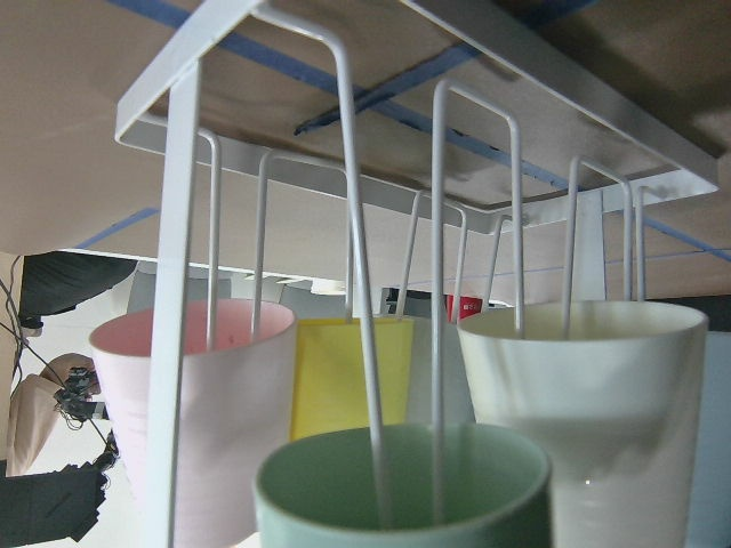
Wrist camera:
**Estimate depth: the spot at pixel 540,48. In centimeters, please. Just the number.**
15.0

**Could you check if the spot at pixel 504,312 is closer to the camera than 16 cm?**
nope

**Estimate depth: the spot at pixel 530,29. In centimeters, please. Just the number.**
14.7

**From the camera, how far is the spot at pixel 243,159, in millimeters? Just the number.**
230

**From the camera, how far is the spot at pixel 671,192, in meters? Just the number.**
0.259

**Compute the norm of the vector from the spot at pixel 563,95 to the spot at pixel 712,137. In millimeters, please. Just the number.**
105

